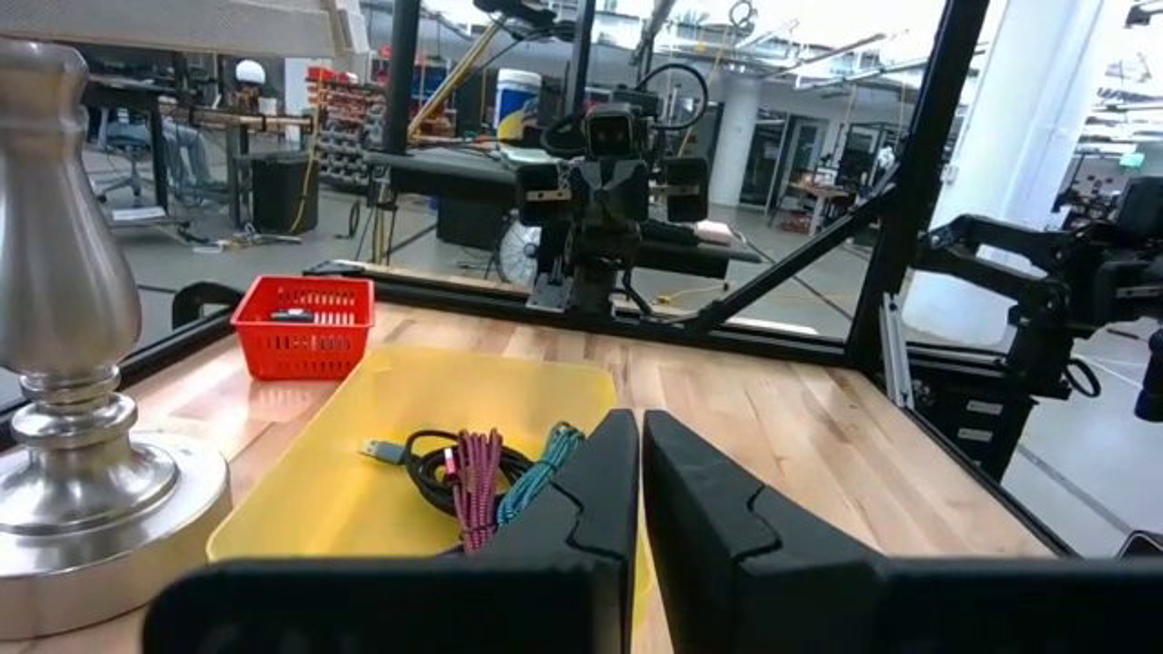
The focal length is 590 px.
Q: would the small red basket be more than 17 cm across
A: no
